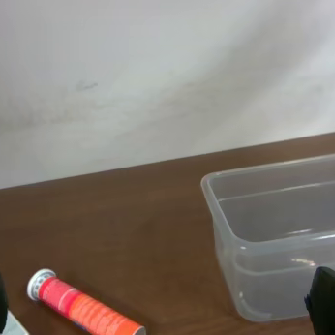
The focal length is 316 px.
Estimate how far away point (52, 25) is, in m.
0.52
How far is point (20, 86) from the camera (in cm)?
55.4
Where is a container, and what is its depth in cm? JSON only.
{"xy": [230, 237], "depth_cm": 25.3}
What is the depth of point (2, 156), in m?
0.60
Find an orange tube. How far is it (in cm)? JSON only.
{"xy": [86, 310], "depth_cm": 29.2}
